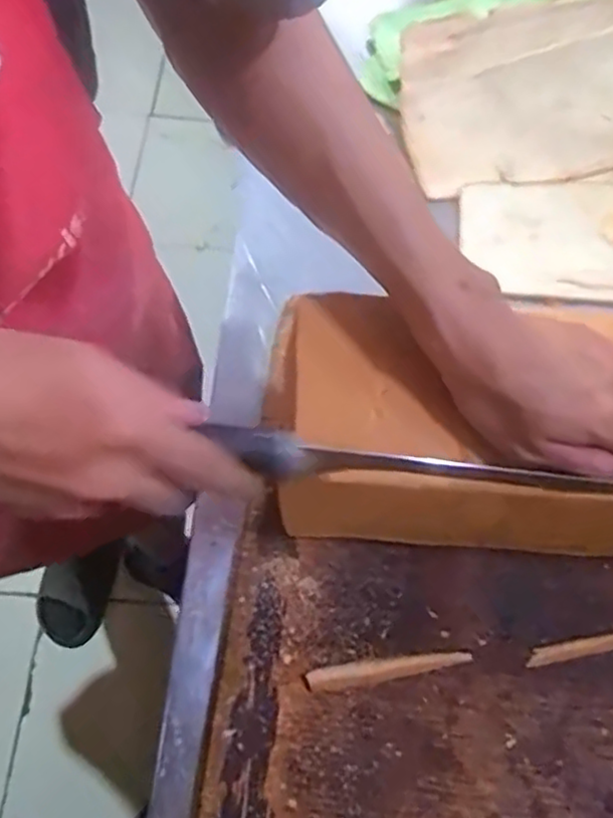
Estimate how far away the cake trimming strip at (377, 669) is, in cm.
44.5
